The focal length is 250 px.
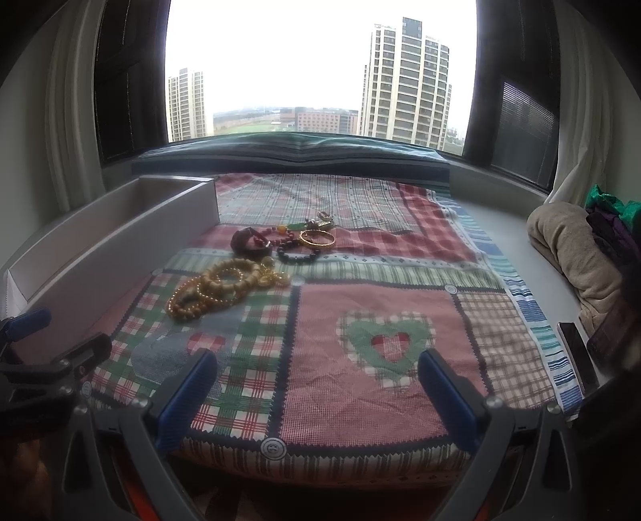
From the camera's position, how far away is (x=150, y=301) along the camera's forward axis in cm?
30.8

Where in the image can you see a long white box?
[100, 257]

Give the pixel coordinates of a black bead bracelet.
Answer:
(299, 253)

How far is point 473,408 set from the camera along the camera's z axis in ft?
0.204

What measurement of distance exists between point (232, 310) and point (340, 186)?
521 mm

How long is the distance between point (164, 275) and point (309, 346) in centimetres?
27.2

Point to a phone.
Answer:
[577,353]

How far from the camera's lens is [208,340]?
10.59 inches

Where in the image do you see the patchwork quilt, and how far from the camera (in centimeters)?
(361, 393), 22.8 centimeters

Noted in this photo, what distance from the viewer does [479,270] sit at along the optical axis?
40.1cm

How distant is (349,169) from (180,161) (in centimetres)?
59.8

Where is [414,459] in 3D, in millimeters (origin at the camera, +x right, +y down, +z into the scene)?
(93, 173, 171)

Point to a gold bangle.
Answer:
(316, 239)

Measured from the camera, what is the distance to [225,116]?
774 mm

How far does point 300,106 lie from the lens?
2.484 feet

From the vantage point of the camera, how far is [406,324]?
300mm

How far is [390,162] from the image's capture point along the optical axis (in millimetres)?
713

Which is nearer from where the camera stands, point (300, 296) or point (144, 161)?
point (300, 296)

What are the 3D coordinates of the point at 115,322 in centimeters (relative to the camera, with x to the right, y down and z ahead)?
(-29.7, 6.7, 26.9)

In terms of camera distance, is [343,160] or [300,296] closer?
[300,296]

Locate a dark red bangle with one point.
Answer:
(248, 243)

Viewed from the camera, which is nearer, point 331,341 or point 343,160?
point 331,341

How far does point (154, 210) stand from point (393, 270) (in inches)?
16.16
